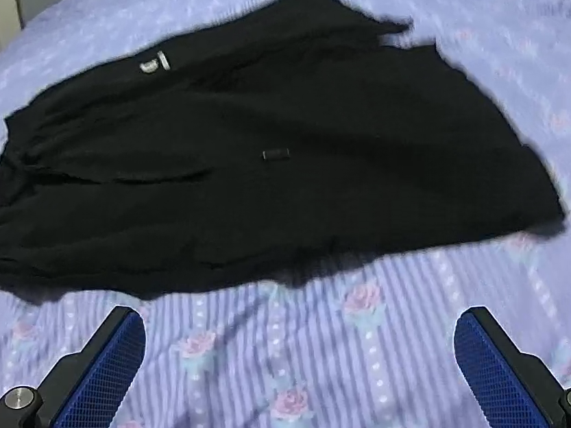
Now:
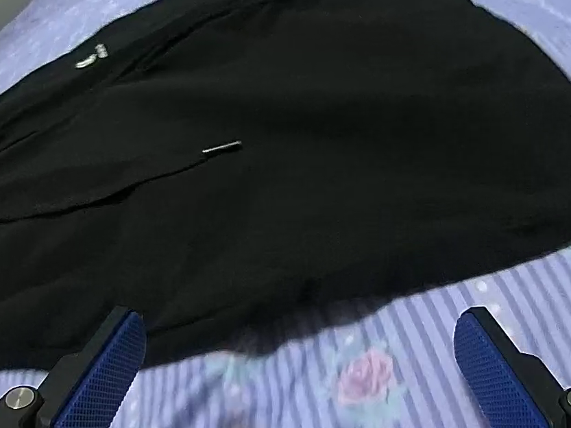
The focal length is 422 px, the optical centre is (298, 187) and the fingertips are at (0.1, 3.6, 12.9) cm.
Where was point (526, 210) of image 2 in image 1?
[471, 215]
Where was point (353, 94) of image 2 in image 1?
[370, 131]
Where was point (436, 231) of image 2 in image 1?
[414, 220]
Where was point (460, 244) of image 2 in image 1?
[428, 230]
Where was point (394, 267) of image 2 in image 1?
[385, 238]
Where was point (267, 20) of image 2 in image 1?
[310, 63]
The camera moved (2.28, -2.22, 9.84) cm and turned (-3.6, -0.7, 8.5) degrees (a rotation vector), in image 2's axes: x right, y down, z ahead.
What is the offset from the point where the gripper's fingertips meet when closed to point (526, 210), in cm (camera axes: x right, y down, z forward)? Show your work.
Same point in image 1: (471, 215)
Lens distortion: too large to triangulate
Depth by eye ≈ 14.0 cm
Right of the camera ≈ 8.4 cm
Down from the camera ≈ 0.8 cm
Offset = (right, down, depth) - fingertips = (8.4, 0.8, 14.0) - (0.1, 3.6, 12.9) = (8.3, -2.8, 1.1) cm
Between the fingers? no
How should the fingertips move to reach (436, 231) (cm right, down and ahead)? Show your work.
Same point in image 1: (414, 220)
Lens distortion: small
Without the rotation = (414, 220) rotated by (3.6, 0.7, -8.5) degrees = (421, 176)
Shift in y = 176 - 231 = -55 px
Pixels from centre = 176 - 187 = -11 px
Depth = (focal length × move down - pixels from centre × move ahead) / shift = (422 × (-2.22) - (-11) × 9.84) / (-55) = (-936.84 - (-108.24)) / (-55) = -828.6 / (-55) = 15.1 cm
Right of the camera ≈ 5.1 cm
Down from the camera ≈ 1.6 cm
Offset = (right, down, depth) - fingertips = (5.1, 1.6, 15.1) - (0.1, 3.6, 12.9) = (5.0, -2.0, 2.2) cm
Between the fingers? no
